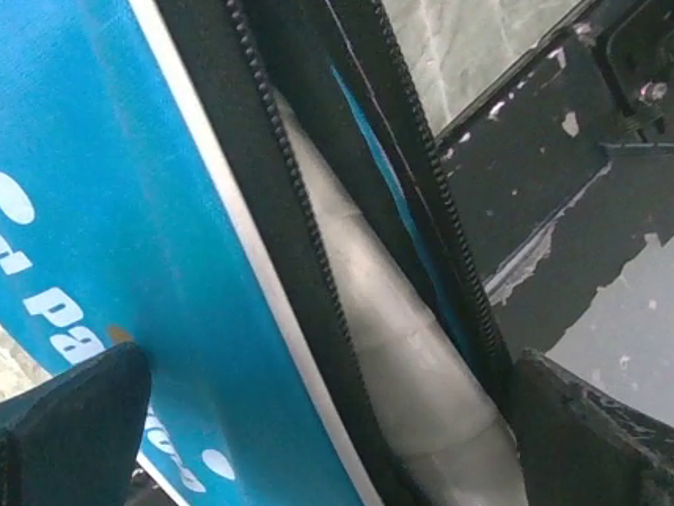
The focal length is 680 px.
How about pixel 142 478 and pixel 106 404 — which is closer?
pixel 106 404

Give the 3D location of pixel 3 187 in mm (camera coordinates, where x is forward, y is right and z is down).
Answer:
(144, -69, -14)

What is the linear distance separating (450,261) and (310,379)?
33 millimetres

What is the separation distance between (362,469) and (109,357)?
2.04 inches

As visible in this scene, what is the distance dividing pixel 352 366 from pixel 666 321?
303 millimetres

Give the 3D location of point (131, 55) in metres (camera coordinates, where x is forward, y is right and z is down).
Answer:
(0.098, -0.029, -0.028)

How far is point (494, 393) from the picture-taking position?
0.130m

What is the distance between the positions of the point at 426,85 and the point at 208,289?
19.7cm

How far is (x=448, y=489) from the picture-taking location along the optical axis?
0.127 meters

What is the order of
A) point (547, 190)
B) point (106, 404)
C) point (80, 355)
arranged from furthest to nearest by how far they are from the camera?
point (547, 190) > point (80, 355) > point (106, 404)

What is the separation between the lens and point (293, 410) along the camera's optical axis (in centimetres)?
12.2

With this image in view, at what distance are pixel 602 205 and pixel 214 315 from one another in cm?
26.1

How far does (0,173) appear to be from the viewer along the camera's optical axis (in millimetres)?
141

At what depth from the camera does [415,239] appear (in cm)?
12.1

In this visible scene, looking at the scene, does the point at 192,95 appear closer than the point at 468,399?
Yes

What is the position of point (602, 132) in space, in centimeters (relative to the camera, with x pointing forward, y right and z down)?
(32.8, 12.9, -5.8)

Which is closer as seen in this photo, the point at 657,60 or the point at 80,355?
the point at 80,355

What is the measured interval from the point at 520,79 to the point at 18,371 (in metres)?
0.241

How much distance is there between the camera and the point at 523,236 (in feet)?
1.048

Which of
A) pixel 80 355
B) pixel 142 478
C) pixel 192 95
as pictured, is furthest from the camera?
pixel 142 478

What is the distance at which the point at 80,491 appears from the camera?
109 mm

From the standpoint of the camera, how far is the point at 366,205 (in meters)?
0.120

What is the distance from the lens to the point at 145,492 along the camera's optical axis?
0.268 meters
